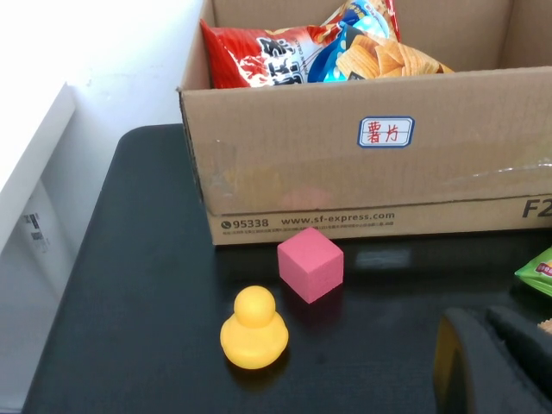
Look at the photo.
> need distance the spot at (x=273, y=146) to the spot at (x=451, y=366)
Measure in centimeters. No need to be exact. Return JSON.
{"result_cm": 30}
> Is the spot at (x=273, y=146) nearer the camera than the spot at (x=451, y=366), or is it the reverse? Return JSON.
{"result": "spot at (x=451, y=366)"}
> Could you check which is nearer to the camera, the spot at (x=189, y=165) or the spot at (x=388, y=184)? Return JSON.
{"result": "spot at (x=388, y=184)"}
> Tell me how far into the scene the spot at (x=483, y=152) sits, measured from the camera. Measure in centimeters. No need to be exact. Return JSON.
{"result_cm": 39}
